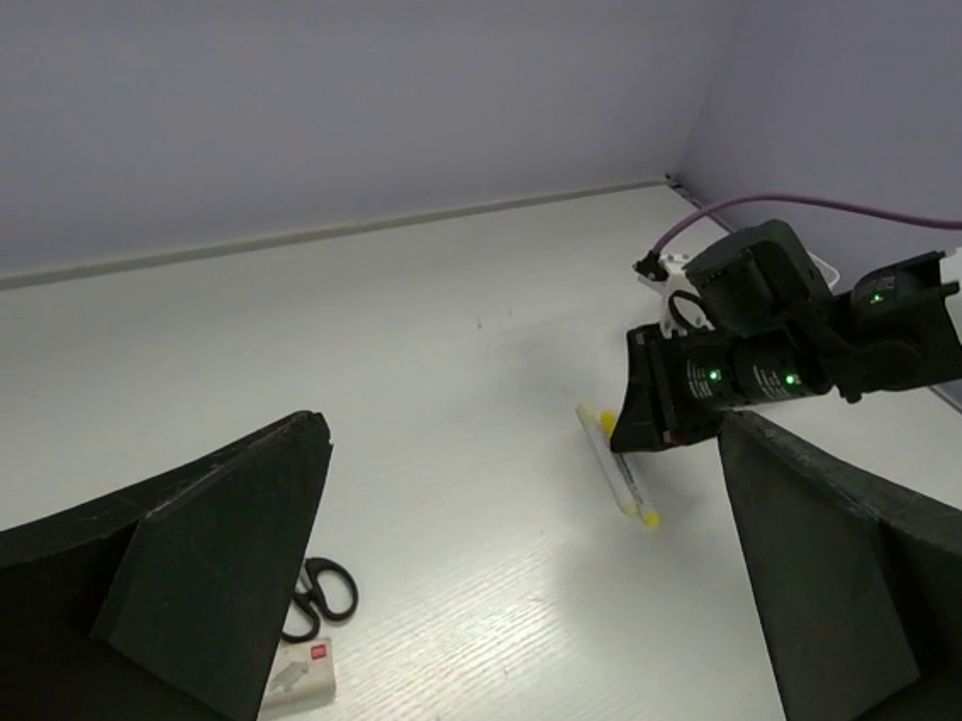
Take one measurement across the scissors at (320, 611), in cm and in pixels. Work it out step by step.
True size ≈ 5.1 cm
Edge pixels: (312, 638), (336, 564)
Size in the image = √((336 - 312)² + (638 - 564)²) = 78 px
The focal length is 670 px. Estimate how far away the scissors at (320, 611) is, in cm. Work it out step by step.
Depth = focal length · true size / size in the image = 670 · 5.1 / 78 = 43.8 cm
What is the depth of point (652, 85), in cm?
94.2
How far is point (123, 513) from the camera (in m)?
0.09
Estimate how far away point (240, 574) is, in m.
0.11
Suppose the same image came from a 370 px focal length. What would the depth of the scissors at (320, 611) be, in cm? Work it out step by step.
Depth = focal length · true size / size in the image = 370 · 5.1 / 78 = 24.2 cm
